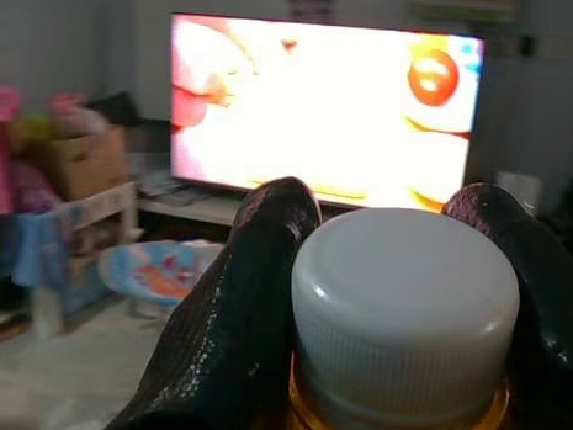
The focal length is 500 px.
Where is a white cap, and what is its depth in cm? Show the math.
Position in the image: (406, 297)
Edges: (297, 330), (512, 330)
Span in the image = 512 - 297 = 215 px
Actual span ≈ 2.6 cm
Distance from the camera = focal length * actual span / span in the image = 500 * 2.6 / 215 = 6.0 cm
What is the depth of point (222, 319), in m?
0.06
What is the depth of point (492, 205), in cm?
9.0
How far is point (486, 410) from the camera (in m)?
0.06
